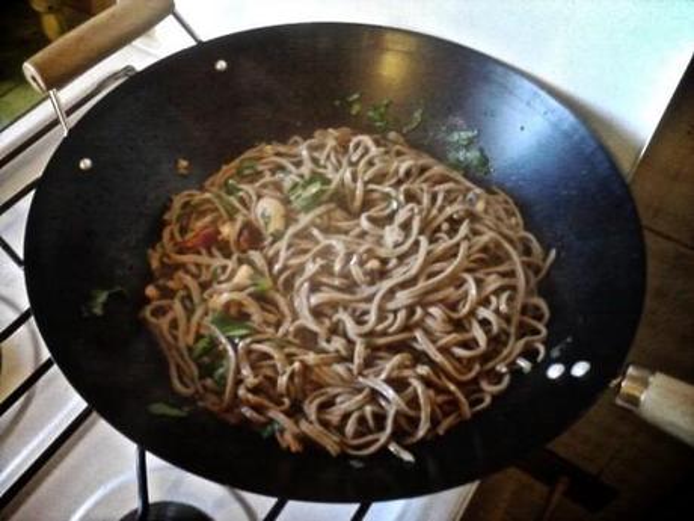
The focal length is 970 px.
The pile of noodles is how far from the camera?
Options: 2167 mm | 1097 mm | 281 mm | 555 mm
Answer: 555 mm
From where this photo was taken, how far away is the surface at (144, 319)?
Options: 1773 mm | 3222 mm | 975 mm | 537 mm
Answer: 537 mm
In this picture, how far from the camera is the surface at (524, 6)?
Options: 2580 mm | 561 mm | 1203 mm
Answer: 561 mm
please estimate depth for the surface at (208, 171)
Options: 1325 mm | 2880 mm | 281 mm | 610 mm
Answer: 610 mm
